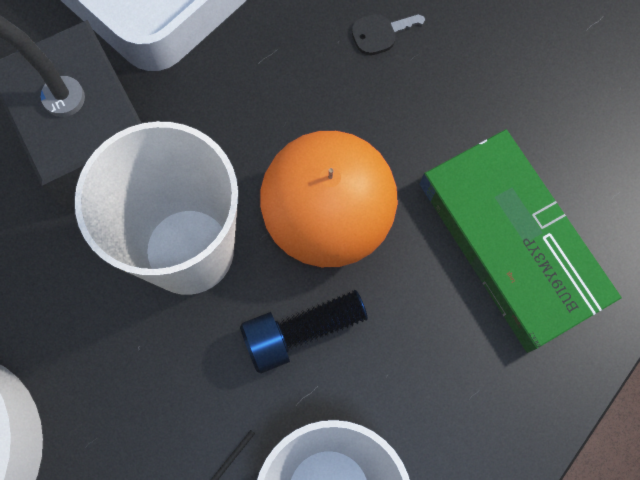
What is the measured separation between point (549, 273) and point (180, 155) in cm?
22.3

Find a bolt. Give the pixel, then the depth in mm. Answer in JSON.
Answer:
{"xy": [313, 323], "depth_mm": 428}

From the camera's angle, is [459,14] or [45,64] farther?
[459,14]

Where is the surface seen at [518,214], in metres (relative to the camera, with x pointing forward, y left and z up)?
(0.447, -0.119, 0.015)

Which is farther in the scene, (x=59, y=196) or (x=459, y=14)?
(x=459, y=14)

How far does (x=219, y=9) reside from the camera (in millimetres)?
489

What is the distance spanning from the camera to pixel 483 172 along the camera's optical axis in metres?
0.454

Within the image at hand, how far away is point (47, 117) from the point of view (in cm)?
42.4

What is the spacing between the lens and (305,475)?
0.421 m

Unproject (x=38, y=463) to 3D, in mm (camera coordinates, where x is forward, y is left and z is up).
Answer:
(421, 159, -127)

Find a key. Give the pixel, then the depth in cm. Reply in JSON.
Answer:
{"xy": [380, 32], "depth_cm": 50.0}

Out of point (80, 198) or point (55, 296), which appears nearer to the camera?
point (80, 198)

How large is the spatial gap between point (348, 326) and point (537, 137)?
179 millimetres

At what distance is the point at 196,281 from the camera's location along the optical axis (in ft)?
1.323

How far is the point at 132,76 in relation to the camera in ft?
1.614

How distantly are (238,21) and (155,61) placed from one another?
0.065m

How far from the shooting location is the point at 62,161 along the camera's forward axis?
41.6 centimetres

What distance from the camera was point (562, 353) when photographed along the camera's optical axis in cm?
44.6

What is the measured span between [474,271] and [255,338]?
0.469 ft
